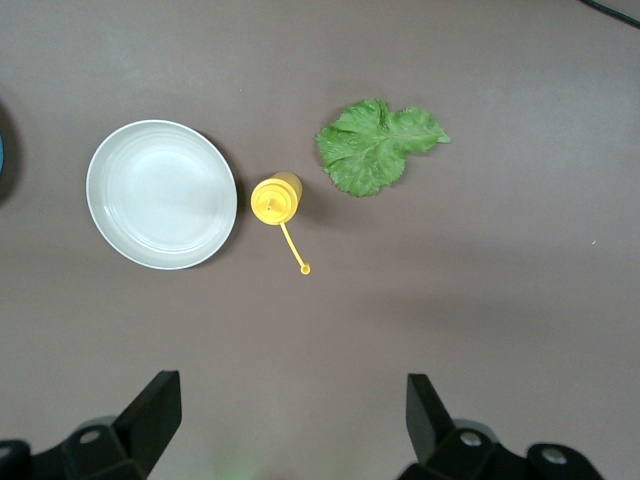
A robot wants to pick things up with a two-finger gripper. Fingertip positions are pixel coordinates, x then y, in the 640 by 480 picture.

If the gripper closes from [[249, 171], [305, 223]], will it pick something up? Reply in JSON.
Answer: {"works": true}

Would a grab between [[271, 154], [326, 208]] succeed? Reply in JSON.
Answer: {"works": false, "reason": "slips"}

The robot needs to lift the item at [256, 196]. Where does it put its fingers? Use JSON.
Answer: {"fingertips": [[242, 224], [318, 191]]}

